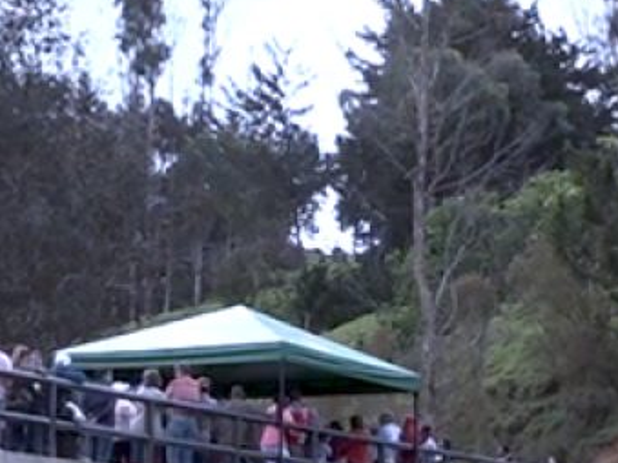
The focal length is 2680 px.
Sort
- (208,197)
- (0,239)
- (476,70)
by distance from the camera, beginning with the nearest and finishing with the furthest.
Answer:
(0,239)
(476,70)
(208,197)

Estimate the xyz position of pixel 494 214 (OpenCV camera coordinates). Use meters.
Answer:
(3.92, -0.37, 57.26)

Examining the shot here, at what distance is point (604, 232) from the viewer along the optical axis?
155 ft

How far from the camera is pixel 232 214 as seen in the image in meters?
71.4

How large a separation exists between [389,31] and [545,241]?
12483 mm

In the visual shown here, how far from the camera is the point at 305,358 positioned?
2632cm

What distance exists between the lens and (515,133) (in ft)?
229

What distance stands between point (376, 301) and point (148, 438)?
38743 mm

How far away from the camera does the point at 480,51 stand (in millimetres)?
70400

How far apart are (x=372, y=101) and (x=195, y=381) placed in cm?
4700

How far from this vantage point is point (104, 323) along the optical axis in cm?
4813

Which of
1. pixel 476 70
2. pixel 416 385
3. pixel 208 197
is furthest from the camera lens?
pixel 208 197

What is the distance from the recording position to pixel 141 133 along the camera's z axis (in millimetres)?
70263

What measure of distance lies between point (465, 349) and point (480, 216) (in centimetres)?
475

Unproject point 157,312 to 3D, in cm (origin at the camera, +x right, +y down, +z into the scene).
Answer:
(-355, 191, 6290)

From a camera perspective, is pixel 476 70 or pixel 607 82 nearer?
pixel 476 70

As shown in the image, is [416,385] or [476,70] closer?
[416,385]

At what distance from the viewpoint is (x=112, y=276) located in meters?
48.0

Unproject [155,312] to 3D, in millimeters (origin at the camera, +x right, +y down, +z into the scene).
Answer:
(-3580, 1900, 62713)

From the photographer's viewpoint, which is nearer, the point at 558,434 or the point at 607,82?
the point at 558,434

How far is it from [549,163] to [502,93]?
9.72m

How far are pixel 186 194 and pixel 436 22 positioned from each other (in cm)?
1763

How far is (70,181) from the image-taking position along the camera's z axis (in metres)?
47.3
